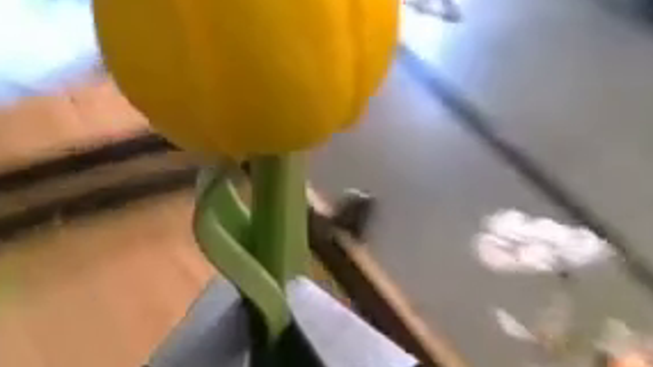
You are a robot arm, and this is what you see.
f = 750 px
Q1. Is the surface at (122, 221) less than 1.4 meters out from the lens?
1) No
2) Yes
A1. 2)

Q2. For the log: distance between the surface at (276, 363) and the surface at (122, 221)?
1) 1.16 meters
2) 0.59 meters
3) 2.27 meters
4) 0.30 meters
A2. 2)

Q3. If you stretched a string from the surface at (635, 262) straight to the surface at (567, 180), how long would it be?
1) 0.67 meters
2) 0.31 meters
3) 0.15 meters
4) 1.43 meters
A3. 2)

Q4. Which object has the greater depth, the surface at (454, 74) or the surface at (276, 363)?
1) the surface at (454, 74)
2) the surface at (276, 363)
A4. 1)

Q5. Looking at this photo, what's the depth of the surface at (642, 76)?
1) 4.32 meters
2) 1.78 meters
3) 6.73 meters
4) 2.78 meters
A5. 4)

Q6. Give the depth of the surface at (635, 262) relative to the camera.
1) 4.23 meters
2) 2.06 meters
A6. 2)

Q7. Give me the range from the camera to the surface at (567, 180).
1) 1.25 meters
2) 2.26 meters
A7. 2)

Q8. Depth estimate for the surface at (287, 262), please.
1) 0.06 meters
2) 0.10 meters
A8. 2)

